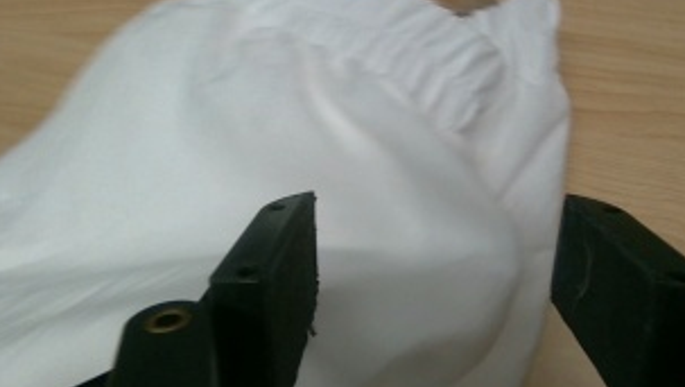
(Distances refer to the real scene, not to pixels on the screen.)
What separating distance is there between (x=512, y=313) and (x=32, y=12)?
1.120 feet

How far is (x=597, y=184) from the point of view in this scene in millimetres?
179

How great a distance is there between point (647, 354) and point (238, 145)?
0.180 meters

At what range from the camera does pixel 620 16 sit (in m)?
0.227

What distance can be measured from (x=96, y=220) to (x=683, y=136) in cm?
24.0

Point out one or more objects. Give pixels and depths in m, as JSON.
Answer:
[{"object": "gathered waistband", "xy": [408, 35], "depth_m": 0.239}]

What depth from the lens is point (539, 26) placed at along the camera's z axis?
0.763 ft

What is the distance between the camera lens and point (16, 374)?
17.8cm

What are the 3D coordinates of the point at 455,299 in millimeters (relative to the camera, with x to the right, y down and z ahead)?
(37, 35, 157)

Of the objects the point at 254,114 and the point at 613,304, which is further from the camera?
the point at 254,114

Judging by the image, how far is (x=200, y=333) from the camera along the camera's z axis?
6.4cm

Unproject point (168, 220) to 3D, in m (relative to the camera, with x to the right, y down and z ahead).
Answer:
(-0.069, 0.011, 0.204)

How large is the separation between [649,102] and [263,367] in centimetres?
19.7

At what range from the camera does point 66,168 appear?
234 millimetres

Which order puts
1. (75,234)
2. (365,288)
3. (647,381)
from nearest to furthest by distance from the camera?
(647,381) → (365,288) → (75,234)

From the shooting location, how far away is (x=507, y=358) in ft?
0.486

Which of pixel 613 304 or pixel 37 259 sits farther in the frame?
pixel 37 259

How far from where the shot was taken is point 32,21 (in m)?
0.325
